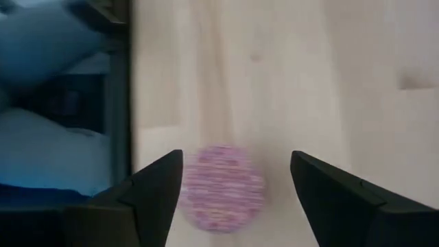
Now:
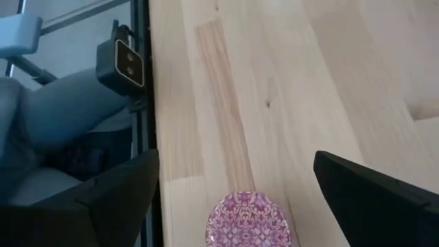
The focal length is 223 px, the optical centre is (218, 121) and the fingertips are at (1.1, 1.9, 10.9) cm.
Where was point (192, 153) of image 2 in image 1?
[170, 103]
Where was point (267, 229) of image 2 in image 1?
[239, 183]
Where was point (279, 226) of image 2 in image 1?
[252, 181]
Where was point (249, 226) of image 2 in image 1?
[221, 179]
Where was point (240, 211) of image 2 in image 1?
[214, 164]
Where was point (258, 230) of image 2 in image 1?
[230, 183]
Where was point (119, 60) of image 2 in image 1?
out of view
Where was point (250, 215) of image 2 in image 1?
[224, 169]
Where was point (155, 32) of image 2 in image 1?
out of view
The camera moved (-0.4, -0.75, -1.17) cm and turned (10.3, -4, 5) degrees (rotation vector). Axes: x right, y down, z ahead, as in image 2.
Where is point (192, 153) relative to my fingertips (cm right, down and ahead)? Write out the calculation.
Same point in image 1: (170, 103)
Lens distortion: small
With the camera's turn undone = (170, 103) rotated by (-10.3, 4, -5) degrees = (186, 147)
Shift in x = 186 - 192 = -6 px, too small to triangulate
Depth ~ 22.5 cm
Right of the camera = (x - centre x) * depth / focal length = (192 - 218) * 22.5 / 223 = -2.6 cm
Down from the camera = (y - centre y) * depth / focal length = (153 - 121) * 22.5 / 223 = 3.2 cm
Offset = (right, down, depth) - fingertips = (-2.6, 3.2, 22.5) - (1.1, 1.9, 10.9) = (-3.7, 1.3, 11.6) cm
Between the fingers? no
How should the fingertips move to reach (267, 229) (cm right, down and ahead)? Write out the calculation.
Same point in image 1: (239, 183)
Lens distortion: small
With the camera's turn undone = (239, 183) rotated by (-10.3, 4, -5) degrees = (265, 227)
Shift in x = 265 - 267 = -2 px, too small to triangulate
Depth ~ 14.7 cm
Right of the camera = (x - centre x) * depth / focal length = (267 - 218) * 14.7 / 223 = 3.2 cm
Down from the camera = (y - centre y) * depth / focal length = (229 - 121) * 14.7 / 223 = 7.1 cm
Offset = (right, down, depth) - fingertips = (3.2, 7.1, 14.7) - (1.1, 1.9, 10.9) = (2.1, 5.2, 3.8) cm
Between the fingers? no
